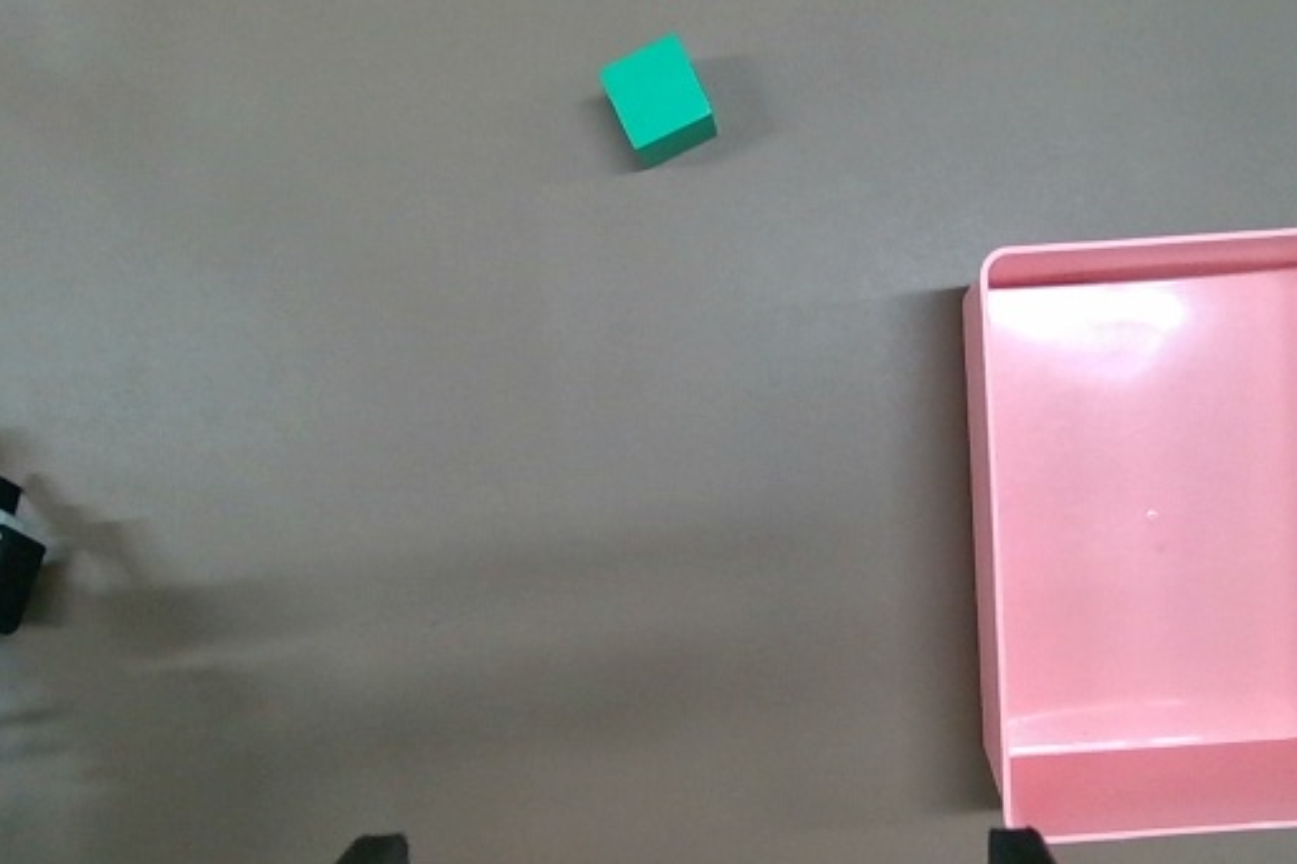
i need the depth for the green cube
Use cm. 54.8
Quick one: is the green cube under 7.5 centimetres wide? yes
